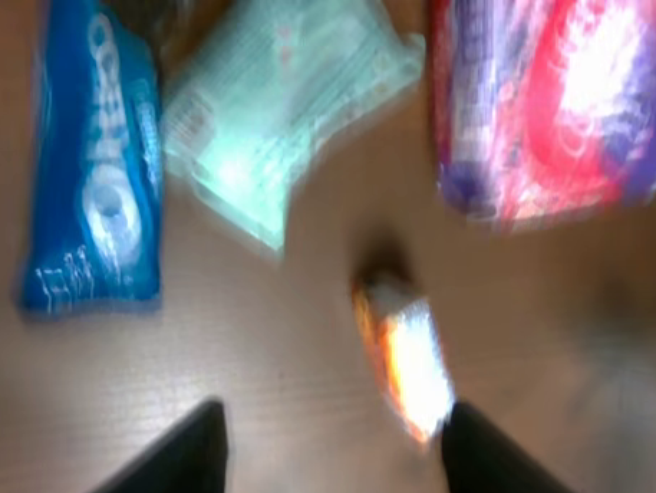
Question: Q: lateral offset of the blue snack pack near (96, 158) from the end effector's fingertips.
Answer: 9.6 centimetres to the left.

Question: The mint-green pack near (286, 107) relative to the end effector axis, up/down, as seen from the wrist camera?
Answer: 4.3 centimetres up.

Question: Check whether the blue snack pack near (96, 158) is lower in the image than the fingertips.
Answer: No.

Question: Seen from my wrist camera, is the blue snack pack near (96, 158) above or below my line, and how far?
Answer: 2.6 centimetres up.

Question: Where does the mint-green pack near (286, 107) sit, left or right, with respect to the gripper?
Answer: Left.

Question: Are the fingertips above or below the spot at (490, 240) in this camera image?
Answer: Below.

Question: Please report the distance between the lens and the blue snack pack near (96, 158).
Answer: 19.0 centimetres.

